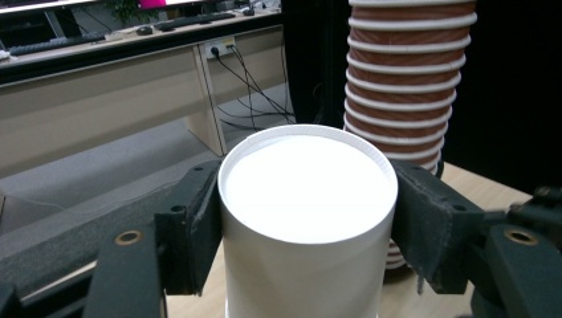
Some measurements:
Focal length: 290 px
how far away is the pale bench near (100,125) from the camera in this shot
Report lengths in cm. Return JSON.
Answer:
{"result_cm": 133.3}
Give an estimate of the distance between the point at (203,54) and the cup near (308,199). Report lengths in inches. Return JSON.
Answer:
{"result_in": 59.9}
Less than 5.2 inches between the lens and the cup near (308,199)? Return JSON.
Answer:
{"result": true}
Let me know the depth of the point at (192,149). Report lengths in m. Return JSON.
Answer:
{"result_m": 1.933}
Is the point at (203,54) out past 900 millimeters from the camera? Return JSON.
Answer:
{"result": true}
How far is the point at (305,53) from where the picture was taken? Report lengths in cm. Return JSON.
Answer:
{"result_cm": 133.9}
